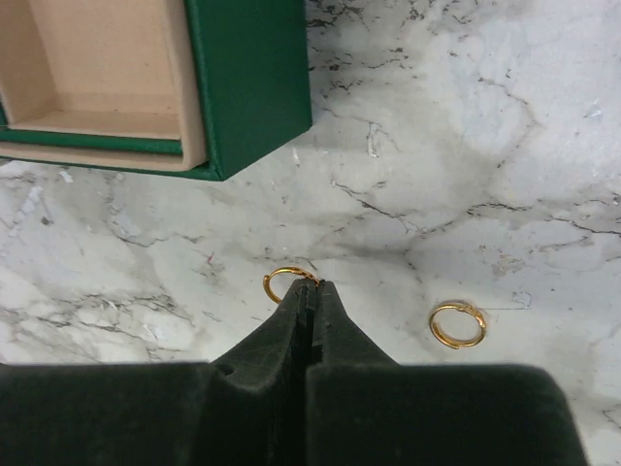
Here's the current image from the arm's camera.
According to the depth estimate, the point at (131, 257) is 22.2 centimeters from the camera.
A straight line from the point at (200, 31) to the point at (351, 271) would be 10.9 centimeters long.
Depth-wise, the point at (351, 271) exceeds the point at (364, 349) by 8.9 centimeters.
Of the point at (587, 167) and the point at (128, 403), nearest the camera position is the point at (128, 403).
